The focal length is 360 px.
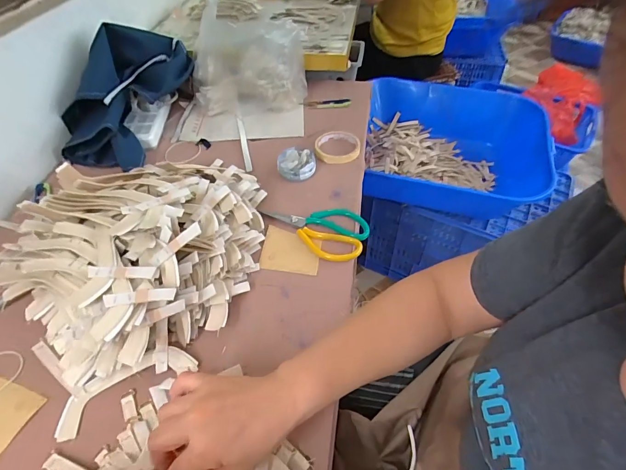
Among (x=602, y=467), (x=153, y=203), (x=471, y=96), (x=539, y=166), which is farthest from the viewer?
(x=471, y=96)

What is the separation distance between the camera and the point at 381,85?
1226 millimetres

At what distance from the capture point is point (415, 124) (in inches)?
48.76

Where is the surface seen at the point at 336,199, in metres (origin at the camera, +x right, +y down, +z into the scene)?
(0.041, -0.063, 0.632)

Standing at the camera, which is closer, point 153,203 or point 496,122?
point 153,203

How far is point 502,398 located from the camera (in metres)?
0.267

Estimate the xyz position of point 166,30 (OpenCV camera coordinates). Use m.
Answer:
(-0.415, -0.579, 1.014)

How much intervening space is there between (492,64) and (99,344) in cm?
188.1

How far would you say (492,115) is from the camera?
3.806 feet

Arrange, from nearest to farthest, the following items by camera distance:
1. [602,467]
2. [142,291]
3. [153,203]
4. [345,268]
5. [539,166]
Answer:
[602,467] → [142,291] → [153,203] → [345,268] → [539,166]

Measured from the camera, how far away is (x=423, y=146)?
1182 mm

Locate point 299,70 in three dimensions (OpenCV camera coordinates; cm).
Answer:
(-3.0, -38.0, 82.5)

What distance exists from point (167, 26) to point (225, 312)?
92.4 centimetres

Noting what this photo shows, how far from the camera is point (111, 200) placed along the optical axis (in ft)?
1.543

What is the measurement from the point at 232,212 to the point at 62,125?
1.591ft

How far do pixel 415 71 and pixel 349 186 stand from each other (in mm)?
813

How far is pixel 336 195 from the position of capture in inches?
24.78

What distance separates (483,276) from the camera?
32.8cm

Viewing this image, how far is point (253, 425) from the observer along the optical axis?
29.9cm

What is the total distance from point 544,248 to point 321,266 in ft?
1.032

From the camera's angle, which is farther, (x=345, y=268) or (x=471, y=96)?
(x=471, y=96)

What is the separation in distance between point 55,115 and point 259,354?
64.8 cm

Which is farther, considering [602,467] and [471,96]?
[471,96]
